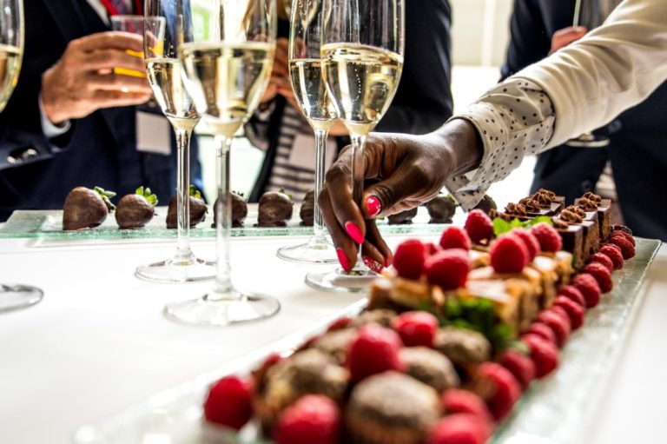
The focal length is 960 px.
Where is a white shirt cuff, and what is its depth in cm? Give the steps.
Pixel: (50, 126)
Opposite edges: (39, 95), (62, 135)
Apparent size = sqrt((62 - 39)**2 + (135 - 95)**2) = 46 px
Actual size ~ 5.6 cm
Distance = focal length * actual size / apparent size = 960 * 5.6 / 46 = 116.9 cm
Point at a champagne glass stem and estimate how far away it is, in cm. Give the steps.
Pixel: (222, 222)
Opposite edges: (222, 135), (222, 299)
Apparent size = 299 - 135 = 164 px
Actual size ~ 9.2 cm
Distance = focal length * actual size / apparent size = 960 * 9.2 / 164 = 53.9 cm
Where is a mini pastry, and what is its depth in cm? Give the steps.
Pixel: (299, 383)
Opposite edges: (253, 405), (338, 365)
Apparent size = sqrt((338 - 253)**2 + (405 - 365)**2) = 94 px
Actual size ~ 3.7 cm
Distance = focal length * actual size / apparent size = 960 * 3.7 / 94 = 37.8 cm
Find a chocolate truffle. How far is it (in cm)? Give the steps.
Pixel: (429, 367)
Opposite edges: (400, 351), (459, 384)
Apparent size = sqrt((459 - 400)**2 + (384 - 351)**2) = 68 px
Actual size ~ 2.7 cm
Distance = focal length * actual size / apparent size = 960 * 2.7 / 68 = 38.1 cm
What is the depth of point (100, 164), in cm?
131.9
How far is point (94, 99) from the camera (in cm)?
108.1
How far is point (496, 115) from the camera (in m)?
0.847
